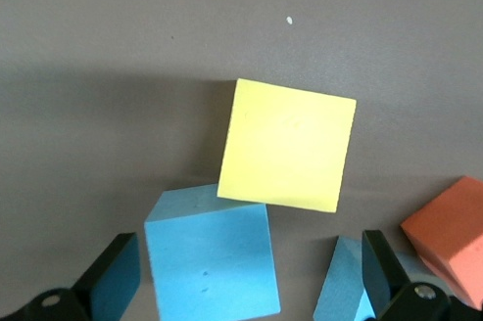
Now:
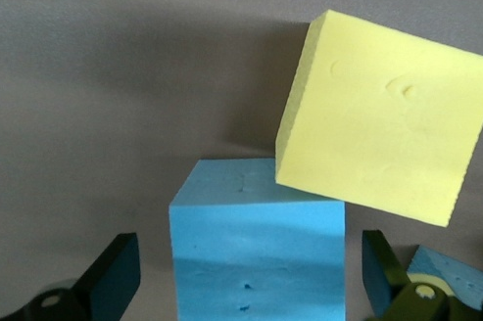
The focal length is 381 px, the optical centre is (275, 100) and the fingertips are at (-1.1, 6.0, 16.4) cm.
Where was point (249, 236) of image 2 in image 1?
[203, 236]
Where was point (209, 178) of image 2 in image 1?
[172, 202]
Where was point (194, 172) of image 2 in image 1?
[161, 199]
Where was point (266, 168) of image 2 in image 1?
[214, 190]
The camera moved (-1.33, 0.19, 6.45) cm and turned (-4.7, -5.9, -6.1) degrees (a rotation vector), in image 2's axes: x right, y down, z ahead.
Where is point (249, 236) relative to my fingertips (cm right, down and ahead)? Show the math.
In image 1: (203, 236)
Lens distortion: small
Corrected for the turn = (203, 236) rotated by (4.7, 5.9, 6.1) degrees = (232, 194)
Shift in y = 194 − 236 = -42 px
Pixels from centre = 194 − 100 = 94 px
Depth = (focal length × move down − pixels from centre × move ahead) ÷ shift = (381 × 0.19 − 94 × 6.45) ÷ (-42) = (72.39 − 606.3) ÷ (-42) = -533.91 ÷ (-42) = 12.7 cm
Right of the camera = (x − centre x) × depth ÷ focal length = (249 − 275) × 12.7 ÷ 381 = -0.9 cm
Down from the camera = (y − centre y) × depth ÷ focal length = (236 − 100) × 12.7 ÷ 381 = 4.5 cm
Offset = (right, down, depth) − fingertips = (-0.9, 4.5, 12.7) − (-1.1, 6.0, 16.4) = (0.2, -1.5, -3.7) cm
Would the fingertips close on that exact spot? no
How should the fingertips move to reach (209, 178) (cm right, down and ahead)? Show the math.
In image 1: (172, 202)
Lens distortion: small
Corrected for the turn = (172, 202) rotated by (4.7, 5.9, 6.1) degrees = (206, 158)
Shift in y = 158 − 178 = -20 px
Pixels from centre = 158 − 100 = 58 px
Depth = (focal length × move down − pixels from centre × move ahead) ÷ shift = (381 × 0.19 − 58 × 6.45) ÷ (-20) = (72.39 − 374.1) ÷ (-20) = -301.71 ÷ (-20) = 15.1 cm
Right of the camera = (x − centre x) × depth ÷ focal length = (209 − 275) × 15.1 ÷ 381 = -2.6 cm
Down from the camera = (y − centre y) × depth ÷ focal length = (178 − 100) × 15.1 ÷ 381 = 3.1 cm
Offset = (right, down, depth) − fingertips = (-2.6, 3.1, 15.1) − (-1.1, 6.0, 16.4) = (-1.5, -2.9, -1.3) cm
Would the fingertips close on that exact spot? no
